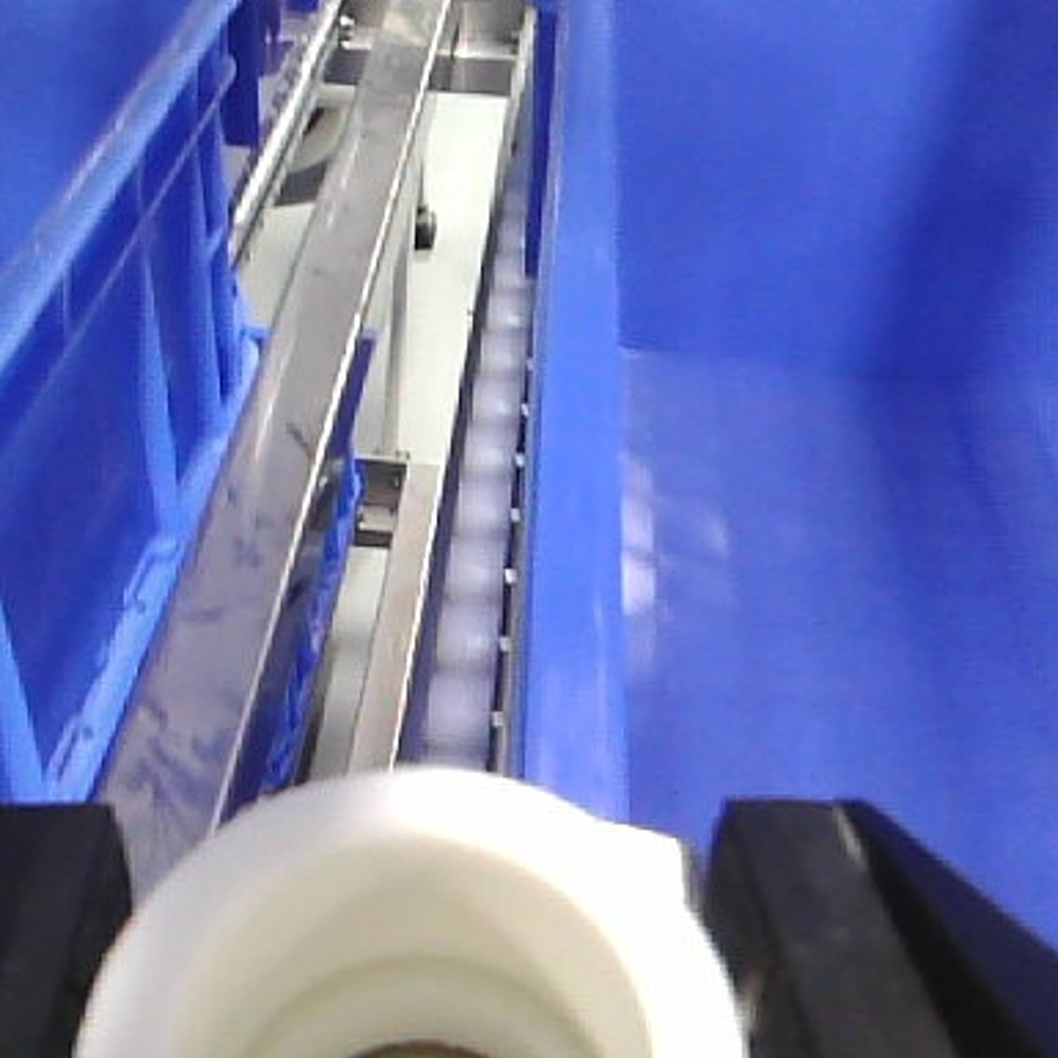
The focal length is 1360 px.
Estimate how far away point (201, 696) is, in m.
0.410
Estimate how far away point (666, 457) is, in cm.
52.4
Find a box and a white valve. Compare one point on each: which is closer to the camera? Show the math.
Box: pixel (913, 545), depth ≈ 49.2 cm
White valve: pixel (408, 946), depth ≈ 10.7 cm
Comparison: 10.7 < 49.2
Answer: white valve
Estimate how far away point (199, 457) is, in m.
0.542
